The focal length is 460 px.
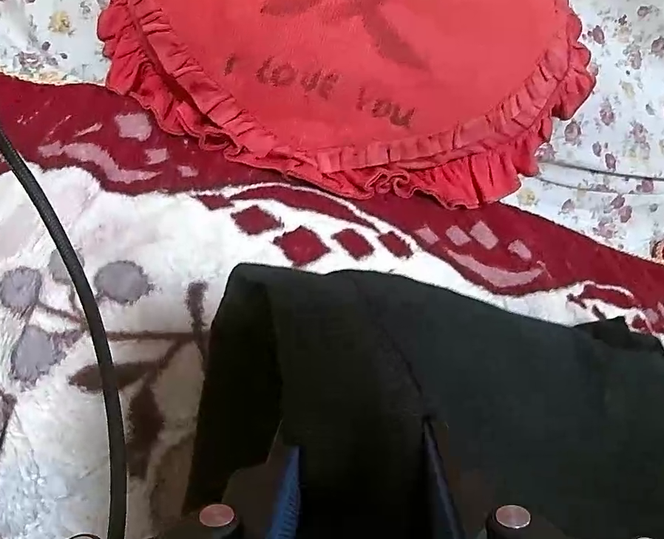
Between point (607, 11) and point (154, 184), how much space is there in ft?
1.808

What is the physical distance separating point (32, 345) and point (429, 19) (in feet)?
1.042

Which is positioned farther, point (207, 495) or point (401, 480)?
point (207, 495)

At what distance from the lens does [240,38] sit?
0.902ft

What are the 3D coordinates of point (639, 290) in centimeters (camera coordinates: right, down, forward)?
(31.9, 1.3, 39.9)

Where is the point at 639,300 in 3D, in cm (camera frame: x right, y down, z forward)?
(30.6, 2.2, 38.1)

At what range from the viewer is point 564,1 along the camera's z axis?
330 millimetres

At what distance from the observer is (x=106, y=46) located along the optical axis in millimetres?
315

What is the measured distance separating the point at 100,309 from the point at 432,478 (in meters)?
0.160

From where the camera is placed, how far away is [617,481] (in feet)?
0.523

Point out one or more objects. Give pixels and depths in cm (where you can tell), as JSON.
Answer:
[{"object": "black pants", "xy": [515, 418], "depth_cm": 16.3}, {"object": "floral sheet", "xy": [663, 63], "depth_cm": 47.2}, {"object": "black cable", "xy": [82, 288]}, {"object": "red heart-shaped ruffled pillow", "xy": [351, 28], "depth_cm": 28.3}]

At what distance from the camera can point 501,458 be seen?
0.509 ft

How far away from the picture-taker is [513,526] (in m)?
0.067

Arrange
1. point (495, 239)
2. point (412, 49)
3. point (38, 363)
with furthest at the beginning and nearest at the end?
point (495, 239), point (412, 49), point (38, 363)

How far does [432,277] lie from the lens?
0.279 m

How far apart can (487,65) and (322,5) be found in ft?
0.445

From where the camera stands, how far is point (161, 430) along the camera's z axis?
163 mm

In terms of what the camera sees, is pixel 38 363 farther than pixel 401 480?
Yes
